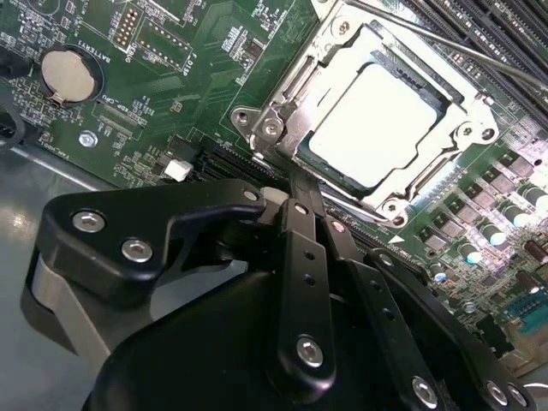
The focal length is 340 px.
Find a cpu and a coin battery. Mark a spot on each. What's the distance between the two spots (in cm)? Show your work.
Cpu: at (377, 124), depth ≈ 14.2 cm
Coin battery: at (69, 72), depth ≈ 13.3 cm
Gap in the image plane ≈ 12.5 cm
Depth gap = 14.2 − 13.3 = 0.9 cm
Total distance = √(gap in the image plane² + depth gap²) = √(12.5² + 0.9²) = 12.5 cm
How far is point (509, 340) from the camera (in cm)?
19.7
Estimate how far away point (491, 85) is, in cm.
14.1
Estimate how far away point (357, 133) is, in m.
0.143
